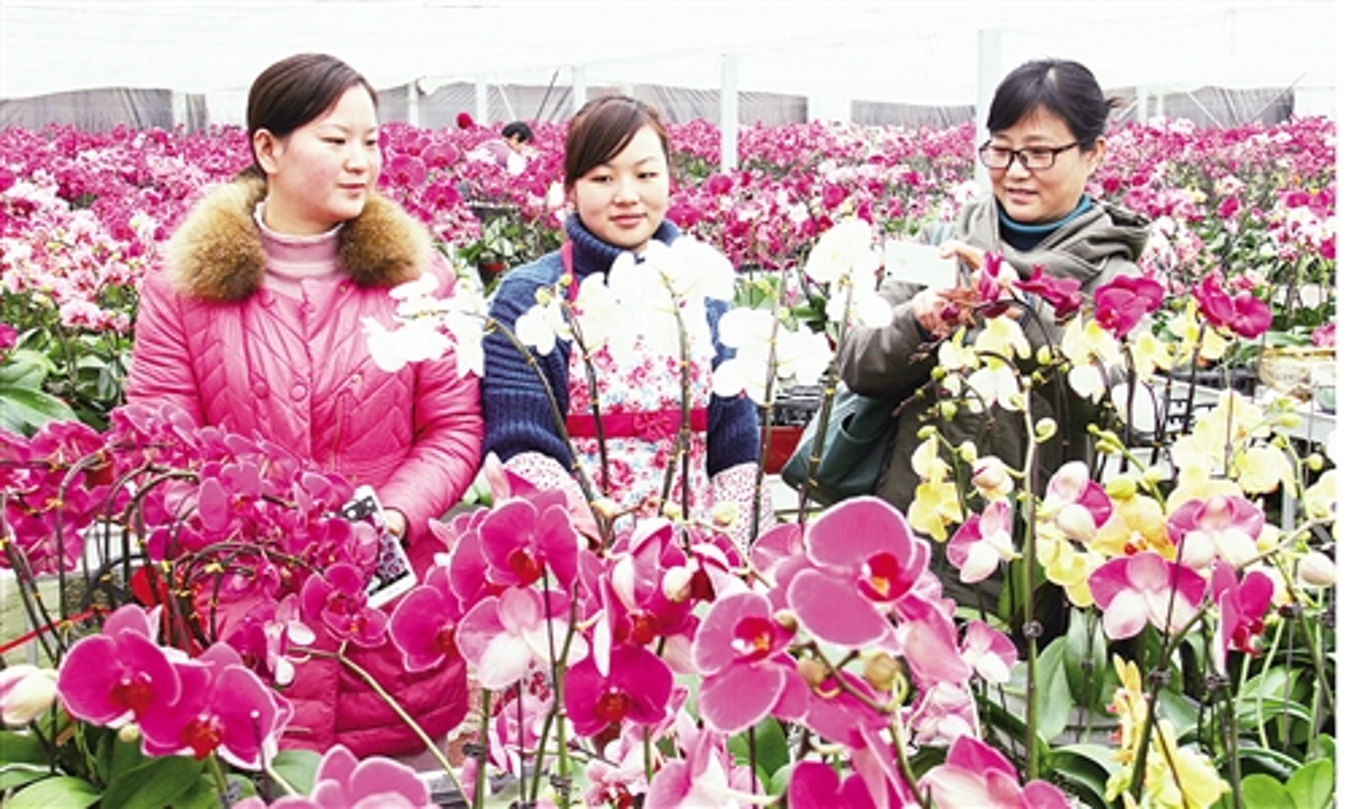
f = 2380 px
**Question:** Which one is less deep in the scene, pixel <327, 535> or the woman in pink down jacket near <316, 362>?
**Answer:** pixel <327, 535>

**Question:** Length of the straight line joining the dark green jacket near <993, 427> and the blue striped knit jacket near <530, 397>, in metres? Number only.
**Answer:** 0.60

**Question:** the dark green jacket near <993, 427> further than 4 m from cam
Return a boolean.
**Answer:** false

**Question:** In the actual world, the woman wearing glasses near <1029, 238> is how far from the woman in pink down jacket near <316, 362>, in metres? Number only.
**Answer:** 0.97

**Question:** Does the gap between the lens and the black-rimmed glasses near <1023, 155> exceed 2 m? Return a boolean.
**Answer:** true

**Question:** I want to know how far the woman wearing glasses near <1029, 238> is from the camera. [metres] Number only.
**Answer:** 3.24

